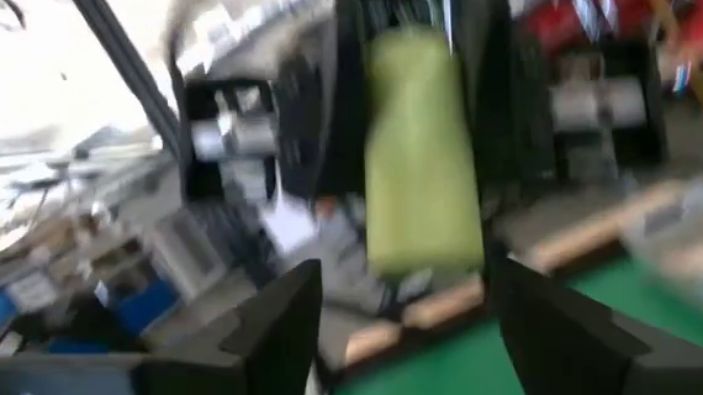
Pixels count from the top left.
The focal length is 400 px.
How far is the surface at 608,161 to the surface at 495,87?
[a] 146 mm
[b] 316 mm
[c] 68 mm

c

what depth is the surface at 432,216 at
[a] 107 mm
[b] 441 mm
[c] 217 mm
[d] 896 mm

a

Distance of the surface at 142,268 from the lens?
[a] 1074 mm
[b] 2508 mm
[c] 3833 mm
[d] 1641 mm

c

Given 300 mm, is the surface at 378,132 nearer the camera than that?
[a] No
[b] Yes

b

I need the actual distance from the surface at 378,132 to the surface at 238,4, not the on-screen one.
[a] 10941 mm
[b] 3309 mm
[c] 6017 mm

b

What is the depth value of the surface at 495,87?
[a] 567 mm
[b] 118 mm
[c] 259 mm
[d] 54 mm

b

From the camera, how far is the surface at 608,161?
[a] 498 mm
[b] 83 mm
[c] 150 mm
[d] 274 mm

c

